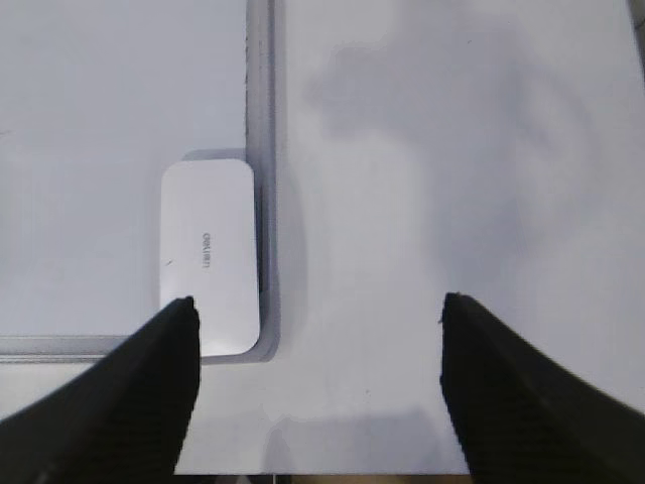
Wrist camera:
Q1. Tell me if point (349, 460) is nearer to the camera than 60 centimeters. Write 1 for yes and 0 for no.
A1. 1

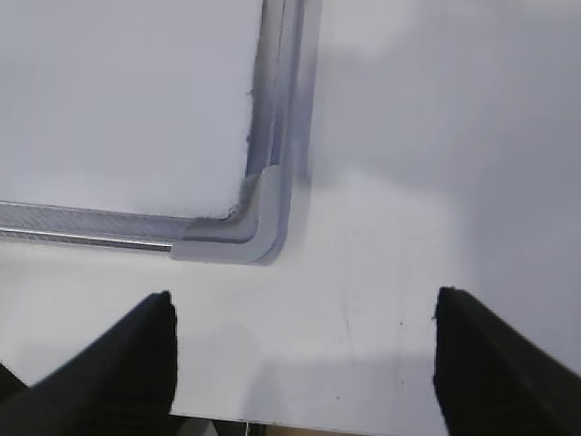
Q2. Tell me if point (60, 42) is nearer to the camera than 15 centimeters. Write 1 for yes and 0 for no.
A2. 0

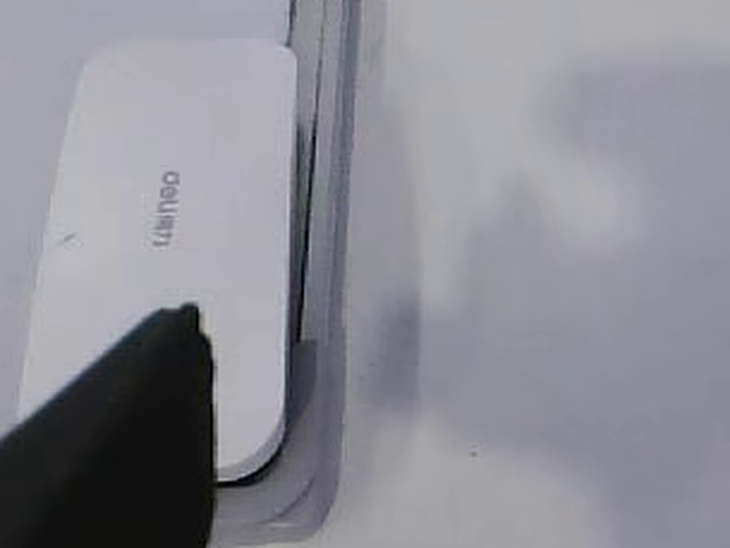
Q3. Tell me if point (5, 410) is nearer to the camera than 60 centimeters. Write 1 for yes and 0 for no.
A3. 1

